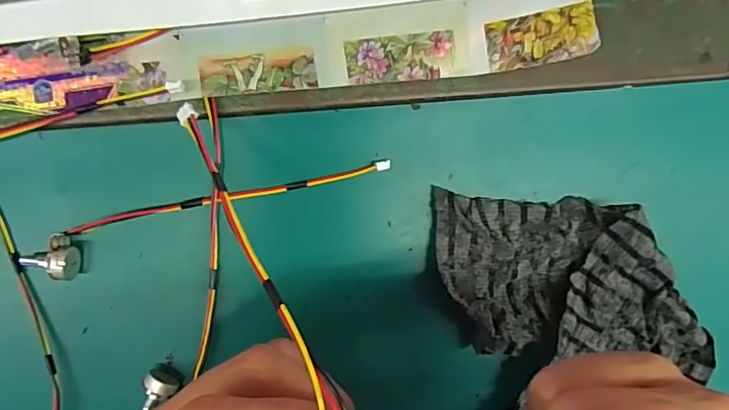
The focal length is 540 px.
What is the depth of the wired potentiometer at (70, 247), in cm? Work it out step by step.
Edges: (48, 276), (388, 158)
Physical size ≈ 17.0 cm
Size in pixels = √((388 − 48)² + (276 − 158)²) = 360 px
Depth = focal length × physical size / size in pixels = 540 × 17.0 / 360 = 25.5 cm
